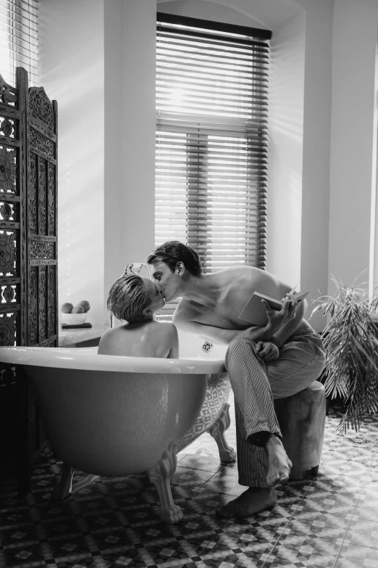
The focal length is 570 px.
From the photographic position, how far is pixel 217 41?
14.4 feet

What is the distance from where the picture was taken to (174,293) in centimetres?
245

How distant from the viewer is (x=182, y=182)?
437cm

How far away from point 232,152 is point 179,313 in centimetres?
221

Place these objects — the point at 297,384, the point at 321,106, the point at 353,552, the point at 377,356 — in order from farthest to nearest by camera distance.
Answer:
the point at 321,106
the point at 377,356
the point at 297,384
the point at 353,552

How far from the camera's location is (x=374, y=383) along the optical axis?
316 cm

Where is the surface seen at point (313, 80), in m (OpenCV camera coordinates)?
(0.93, -1.52, 4.30)

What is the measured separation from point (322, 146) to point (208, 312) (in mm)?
2324

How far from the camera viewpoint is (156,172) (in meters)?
4.29

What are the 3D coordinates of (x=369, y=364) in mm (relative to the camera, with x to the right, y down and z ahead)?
(987, 439, 3141)

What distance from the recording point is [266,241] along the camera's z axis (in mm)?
4625

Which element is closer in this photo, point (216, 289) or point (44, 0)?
point (216, 289)

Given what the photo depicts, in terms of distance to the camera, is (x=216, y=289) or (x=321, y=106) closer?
(x=216, y=289)

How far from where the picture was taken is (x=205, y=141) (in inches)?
174

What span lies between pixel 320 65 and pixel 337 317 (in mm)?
2143

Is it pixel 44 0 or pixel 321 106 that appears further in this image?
pixel 321 106

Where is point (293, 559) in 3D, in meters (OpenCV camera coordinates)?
(0.34, 0.89, 1.85)

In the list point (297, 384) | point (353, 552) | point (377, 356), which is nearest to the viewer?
point (353, 552)

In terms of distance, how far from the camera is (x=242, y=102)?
4520mm

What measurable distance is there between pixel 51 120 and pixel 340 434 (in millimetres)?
2286

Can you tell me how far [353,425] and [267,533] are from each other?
1328mm

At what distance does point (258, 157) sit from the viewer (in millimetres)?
4582

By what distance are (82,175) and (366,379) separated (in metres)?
2.08
